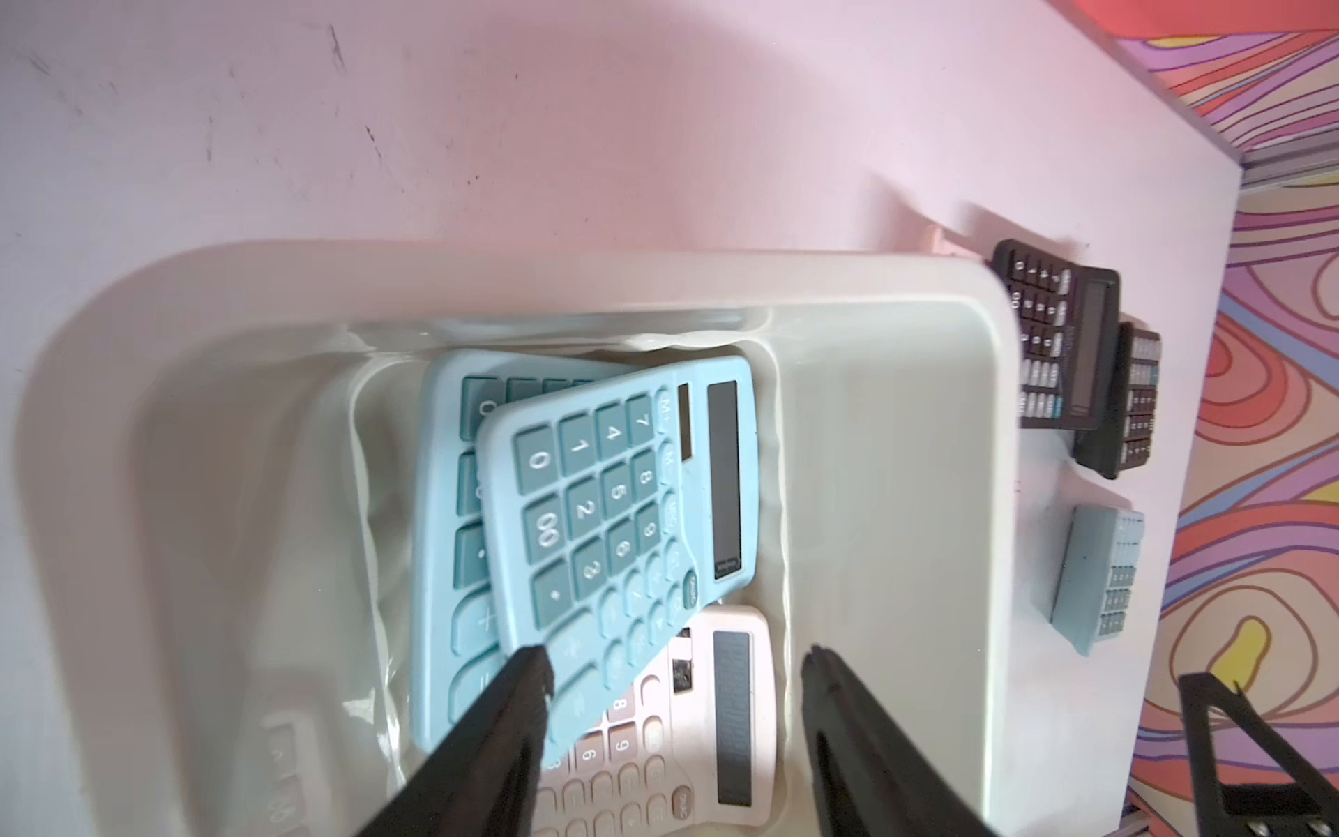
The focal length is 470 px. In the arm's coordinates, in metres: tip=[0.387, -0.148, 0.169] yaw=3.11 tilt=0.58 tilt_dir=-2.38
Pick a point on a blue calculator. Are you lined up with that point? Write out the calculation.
Blue calculator: pixel (616, 492)
Spot straight below the gripper: (580, 546)
Error right in the image ≈ 0.017 m
Error up in the image ≈ 0.015 m
Image right, in the arm's axes = (cos(yaw), sin(yaw)) = (cos(3.11), sin(3.11)) = (-1.000, 0.032)
Image up, in the arm's axes = (-sin(yaw), cos(yaw)) = (-0.032, -1.000)
Move = error right * image right + error up * image up = 0.017 * (-1.000, 0.032) + 0.015 * (-0.032, -1.000) = (-0.017, -0.014) m
New position = tip + move = (0.387, -0.148) + (-0.017, -0.014) = (0.370, -0.162) m
Length of the move = sqrt((-0.017)^2 + (-0.014)^2) = 0.022 m
Lined up (within 0.02 m)? 0.022 >= 0.02, so no
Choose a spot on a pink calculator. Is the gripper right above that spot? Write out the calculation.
Pink calculator: pixel (724, 724)
Spot straight below the gripper: (580, 546)
Error right in the image ≈ 0.087 m
Error up in the image ≈ -0.119 m
Image right, in the arm's axes = (cos(yaw), sin(yaw)) = (cos(3.11), sin(3.11)) = (-1.000, 0.032)
Image up, in the arm's axes = (-sin(yaw), cos(yaw)) = (-0.032, -1.000)
Move = error right * image right + error up * image up = 0.087 * (-1.000, 0.032) + (-0.119) * (-0.032, -1.000) = (-0.083, 0.122) m
New position = tip + move = (0.387, -0.148) + (-0.083, 0.122) = (0.304, -0.026) m
Length of the move = sqrt((-0.083)^2 + 0.122^2) = 0.148 m
Lined up (within 0.02 m)? 0.148 >= 0.02, so no
